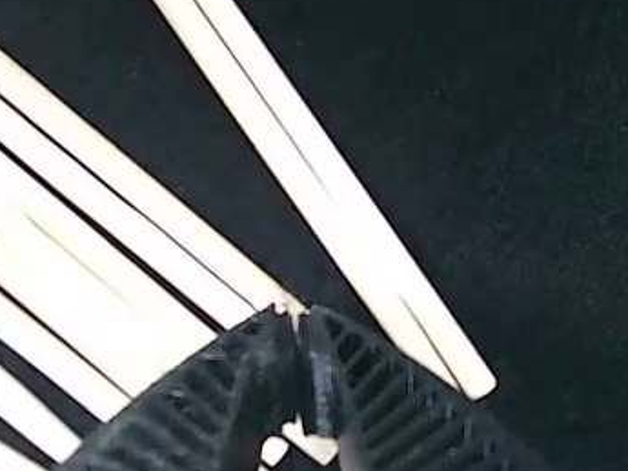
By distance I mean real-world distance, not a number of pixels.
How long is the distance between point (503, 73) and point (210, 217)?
6.0 centimetres

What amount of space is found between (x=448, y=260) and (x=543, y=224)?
1.9 centimetres

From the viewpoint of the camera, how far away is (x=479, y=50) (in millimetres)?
151

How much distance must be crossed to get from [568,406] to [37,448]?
93 millimetres

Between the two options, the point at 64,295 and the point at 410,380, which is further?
the point at 64,295

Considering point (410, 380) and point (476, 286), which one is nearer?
point (410, 380)

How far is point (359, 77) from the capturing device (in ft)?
0.494

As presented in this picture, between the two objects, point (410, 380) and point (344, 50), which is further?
point (344, 50)

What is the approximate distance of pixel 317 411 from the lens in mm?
118

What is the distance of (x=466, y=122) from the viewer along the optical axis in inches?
5.93

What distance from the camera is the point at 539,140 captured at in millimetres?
151

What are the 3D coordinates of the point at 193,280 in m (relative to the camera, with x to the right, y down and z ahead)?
(-0.021, 0.008, 0.146)

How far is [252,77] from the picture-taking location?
14.9cm

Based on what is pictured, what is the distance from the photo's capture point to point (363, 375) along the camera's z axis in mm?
119

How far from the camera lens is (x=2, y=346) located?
0.146 metres

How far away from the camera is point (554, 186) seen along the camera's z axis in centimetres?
15.0

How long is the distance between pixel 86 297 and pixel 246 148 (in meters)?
0.038

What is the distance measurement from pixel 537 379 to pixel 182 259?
6.7cm

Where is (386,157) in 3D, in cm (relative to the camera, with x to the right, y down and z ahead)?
(1.3, -1.4, 15.0)

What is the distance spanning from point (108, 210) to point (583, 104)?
0.088 m

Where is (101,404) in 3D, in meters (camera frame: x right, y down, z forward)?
(-0.036, 0.029, 0.145)
